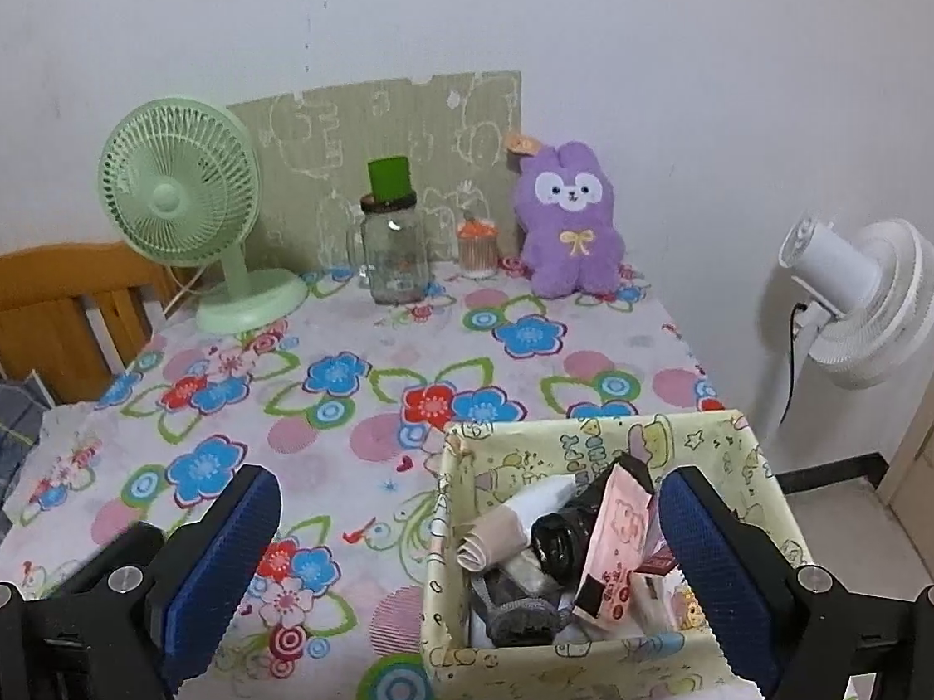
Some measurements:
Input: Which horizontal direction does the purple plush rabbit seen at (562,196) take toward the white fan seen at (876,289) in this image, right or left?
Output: right
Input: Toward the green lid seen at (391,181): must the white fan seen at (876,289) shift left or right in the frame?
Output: left
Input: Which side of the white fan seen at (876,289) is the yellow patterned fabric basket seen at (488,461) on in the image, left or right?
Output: left
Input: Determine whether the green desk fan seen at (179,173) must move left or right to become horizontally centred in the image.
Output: right
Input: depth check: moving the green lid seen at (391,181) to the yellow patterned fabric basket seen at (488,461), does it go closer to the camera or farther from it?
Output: closer
